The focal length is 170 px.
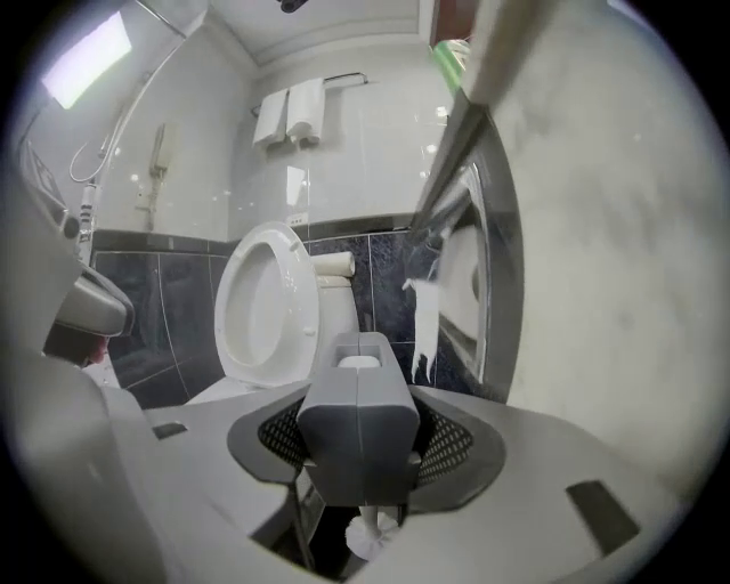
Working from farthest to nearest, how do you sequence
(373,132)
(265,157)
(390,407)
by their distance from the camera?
(265,157) > (373,132) > (390,407)

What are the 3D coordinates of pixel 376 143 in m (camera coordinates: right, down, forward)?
(0.039, -0.586, 0.544)

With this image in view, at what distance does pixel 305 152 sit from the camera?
58.2 centimetres

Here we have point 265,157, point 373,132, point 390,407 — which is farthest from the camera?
point 265,157

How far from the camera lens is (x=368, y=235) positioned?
0.592 metres

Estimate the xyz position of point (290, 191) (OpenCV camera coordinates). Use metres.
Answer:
(-0.314, -0.420, 0.611)

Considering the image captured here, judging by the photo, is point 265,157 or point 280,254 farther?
point 265,157

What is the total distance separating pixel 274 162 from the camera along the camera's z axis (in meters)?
0.604

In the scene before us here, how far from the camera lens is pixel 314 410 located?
0.060 meters

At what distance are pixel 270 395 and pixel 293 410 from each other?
14 mm

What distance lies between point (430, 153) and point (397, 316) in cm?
63.4

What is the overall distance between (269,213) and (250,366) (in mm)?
606

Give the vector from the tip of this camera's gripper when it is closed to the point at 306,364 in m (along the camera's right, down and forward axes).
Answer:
(-0.125, 0.102, 0.241)

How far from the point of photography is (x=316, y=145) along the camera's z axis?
57.3cm

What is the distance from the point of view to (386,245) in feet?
1.931

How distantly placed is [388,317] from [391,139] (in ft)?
2.272

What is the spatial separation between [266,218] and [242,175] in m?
0.314

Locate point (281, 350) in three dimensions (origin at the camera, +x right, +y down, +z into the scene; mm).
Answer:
(-184, 124, 338)

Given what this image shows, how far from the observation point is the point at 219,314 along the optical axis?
401 mm

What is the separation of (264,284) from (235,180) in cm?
67.7

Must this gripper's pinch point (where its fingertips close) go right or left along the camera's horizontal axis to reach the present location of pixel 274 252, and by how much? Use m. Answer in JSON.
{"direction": "left", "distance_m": 0.221}

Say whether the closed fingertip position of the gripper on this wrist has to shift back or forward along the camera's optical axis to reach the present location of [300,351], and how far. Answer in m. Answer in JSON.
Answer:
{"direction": "forward", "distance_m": 0.245}

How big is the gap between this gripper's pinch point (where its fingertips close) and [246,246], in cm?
48.8

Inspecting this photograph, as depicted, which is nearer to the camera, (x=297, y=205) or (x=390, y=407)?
(x=390, y=407)

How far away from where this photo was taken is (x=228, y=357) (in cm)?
37.8

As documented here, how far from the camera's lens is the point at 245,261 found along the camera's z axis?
0.416 m
